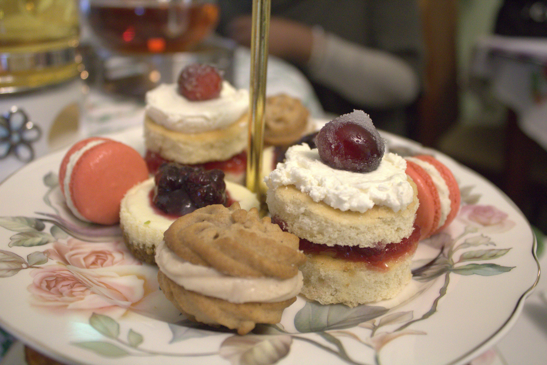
Q: How long would a straight line from the shortbread cookie at (229,266) to the pink macaron at (99,178) be, in cm? No need to be exact.
A: about 9 centimetres
Q: depth of the shortbread cookie at (229,266)
In cm, please. No need to be exact.
A: about 19 centimetres
Q: The pink macaron at (99,178): less than 10 centimetres from camera?
A: no
Q: Find the depth of the sugared cherry on cream at (350,143). In cm, please. No need to be exact.
A: about 22 centimetres
Q: Estimate the camera's range to the strawberry jam layer at (361,253). In cm, please. No need to be exact.
A: about 22 centimetres
Q: Please tell me whether the surface at (7,46) or the surface at (176,259) is farther from the camera.
A: the surface at (7,46)
Q: Which lies at the greater depth: the surface at (136,289) or the surface at (16,18)?
A: the surface at (16,18)
